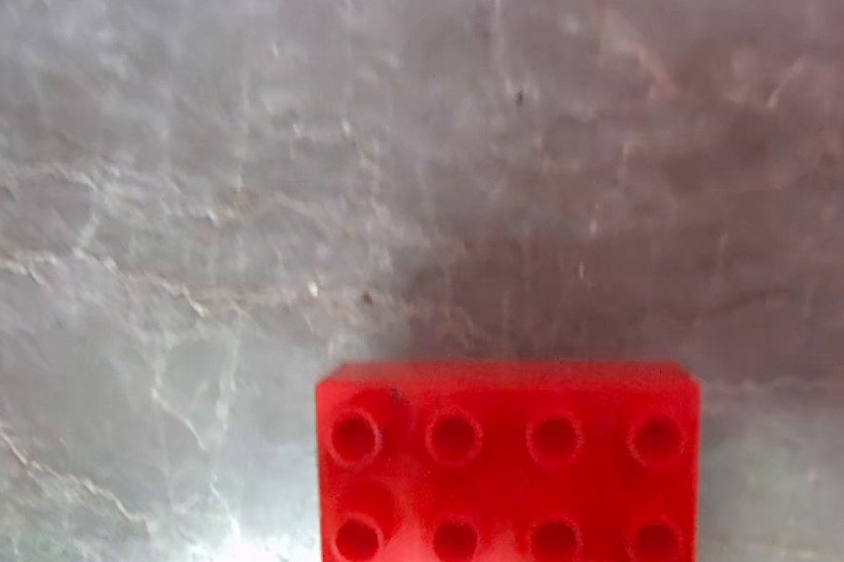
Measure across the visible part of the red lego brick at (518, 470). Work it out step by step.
Physical span ≈ 6.2 cm
Opposite edges: (319, 468), (697, 472)
Span in pixels = sqrt((697 - 319)^2 + (472 - 468)^2) = 378 px
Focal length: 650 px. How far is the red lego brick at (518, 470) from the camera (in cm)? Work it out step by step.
Depth = focal length * physical span / span in pixels = 650 * 6.2 / 378 = 10.7 cm
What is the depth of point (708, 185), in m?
0.137
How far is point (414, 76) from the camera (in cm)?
13.8
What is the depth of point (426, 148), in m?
0.140
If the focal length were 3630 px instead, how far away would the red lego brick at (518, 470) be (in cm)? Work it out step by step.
Depth = focal length * physical span / span in pixels = 3630 * 6.2 / 378 = 59.5 cm
